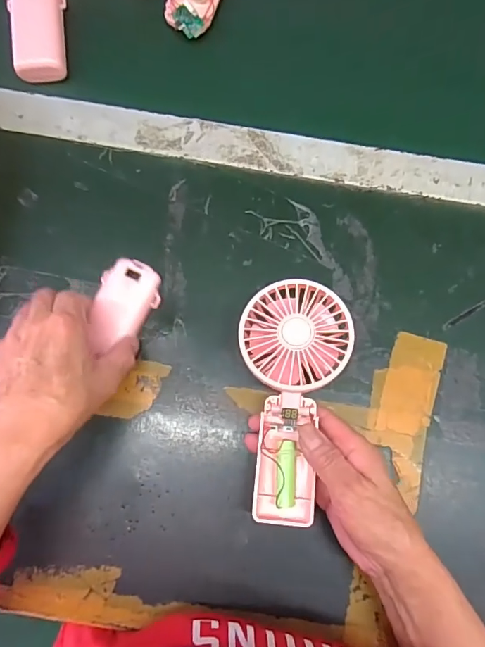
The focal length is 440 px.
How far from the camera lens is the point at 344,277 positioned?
1.293ft

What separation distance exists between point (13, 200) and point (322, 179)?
0.915 ft

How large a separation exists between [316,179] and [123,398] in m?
0.260

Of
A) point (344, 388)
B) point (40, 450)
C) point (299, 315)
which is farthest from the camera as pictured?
point (344, 388)

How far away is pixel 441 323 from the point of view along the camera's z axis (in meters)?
0.384

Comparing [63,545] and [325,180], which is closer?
[63,545]

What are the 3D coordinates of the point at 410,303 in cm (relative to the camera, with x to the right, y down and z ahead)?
(15.1, -1.8, 39.0)

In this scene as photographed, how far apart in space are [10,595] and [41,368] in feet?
0.632

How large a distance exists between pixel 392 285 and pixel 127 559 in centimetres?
32.1

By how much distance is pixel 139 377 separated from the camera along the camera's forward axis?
1.225ft

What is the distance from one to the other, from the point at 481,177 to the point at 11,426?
1.407ft

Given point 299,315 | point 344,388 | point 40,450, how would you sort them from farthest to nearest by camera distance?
point 344,388 → point 299,315 → point 40,450

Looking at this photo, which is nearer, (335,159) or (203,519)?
(203,519)

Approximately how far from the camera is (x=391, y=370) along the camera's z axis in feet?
1.235

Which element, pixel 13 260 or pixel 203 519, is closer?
pixel 203 519

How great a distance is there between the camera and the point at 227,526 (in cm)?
34.7

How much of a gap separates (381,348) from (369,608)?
0.687ft

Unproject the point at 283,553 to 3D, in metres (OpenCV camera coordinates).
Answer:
(0.033, 0.185, 0.344)

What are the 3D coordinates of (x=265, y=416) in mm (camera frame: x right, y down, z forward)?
(19, 74, 344)

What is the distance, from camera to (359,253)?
0.399m

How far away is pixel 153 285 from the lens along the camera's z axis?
0.384 meters

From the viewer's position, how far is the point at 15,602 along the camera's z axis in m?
0.334

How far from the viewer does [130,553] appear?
1.133 ft
